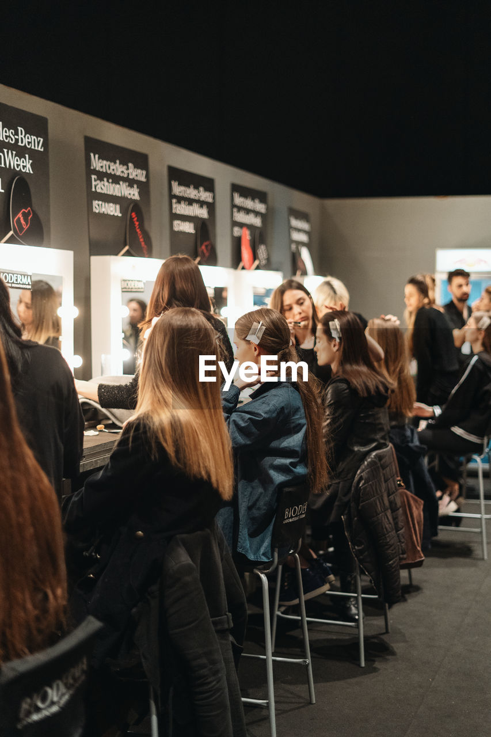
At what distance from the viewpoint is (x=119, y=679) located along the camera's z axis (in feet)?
6.21

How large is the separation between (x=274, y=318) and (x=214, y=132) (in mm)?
3733

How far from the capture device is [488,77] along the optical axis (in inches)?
246

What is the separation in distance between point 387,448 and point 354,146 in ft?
14.8

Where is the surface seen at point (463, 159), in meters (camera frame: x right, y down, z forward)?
(1.87, -1.79, 6.57)

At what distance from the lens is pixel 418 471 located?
3594 millimetres

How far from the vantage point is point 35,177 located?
128 inches

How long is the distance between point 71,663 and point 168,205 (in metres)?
3.55

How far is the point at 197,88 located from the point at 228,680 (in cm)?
454

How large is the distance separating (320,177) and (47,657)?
6.45 metres

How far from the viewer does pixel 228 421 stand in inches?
92.3

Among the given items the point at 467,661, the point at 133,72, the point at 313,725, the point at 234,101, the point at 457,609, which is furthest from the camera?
the point at 234,101

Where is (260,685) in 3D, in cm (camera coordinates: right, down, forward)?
(5, 115, 278)

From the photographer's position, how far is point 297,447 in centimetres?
240

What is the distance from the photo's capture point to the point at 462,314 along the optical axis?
5.74m

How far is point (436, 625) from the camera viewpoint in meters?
3.38

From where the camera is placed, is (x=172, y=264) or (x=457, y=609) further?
(x=457, y=609)

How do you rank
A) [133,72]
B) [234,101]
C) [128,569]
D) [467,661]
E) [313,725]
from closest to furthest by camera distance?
[128,569] → [313,725] → [467,661] → [133,72] → [234,101]

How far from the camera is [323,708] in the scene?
2.61 metres

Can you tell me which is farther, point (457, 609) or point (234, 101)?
point (234, 101)

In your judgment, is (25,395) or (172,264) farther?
(172,264)

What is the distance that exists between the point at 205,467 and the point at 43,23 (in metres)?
2.85

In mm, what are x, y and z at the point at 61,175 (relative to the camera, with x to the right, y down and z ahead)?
(-829, -869, 3455)
